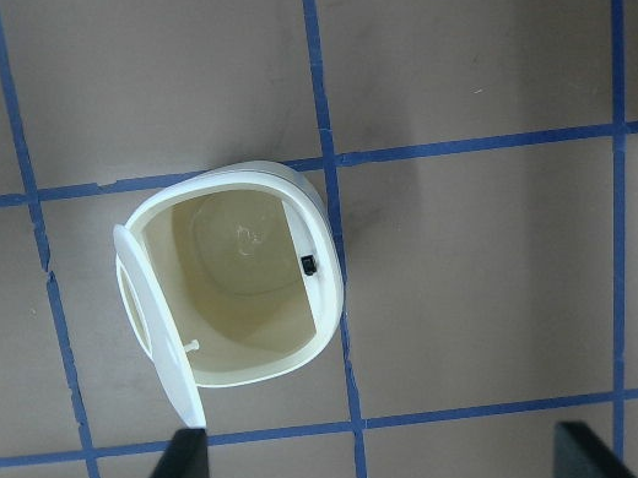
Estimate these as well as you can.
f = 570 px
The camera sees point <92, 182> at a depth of 46.8 cm.
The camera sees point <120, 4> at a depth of 43.4 cm.
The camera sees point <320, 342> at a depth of 35.2 cm.
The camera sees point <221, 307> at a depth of 47.0 cm.
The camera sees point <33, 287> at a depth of 49.0 cm.
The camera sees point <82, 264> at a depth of 48.5 cm.
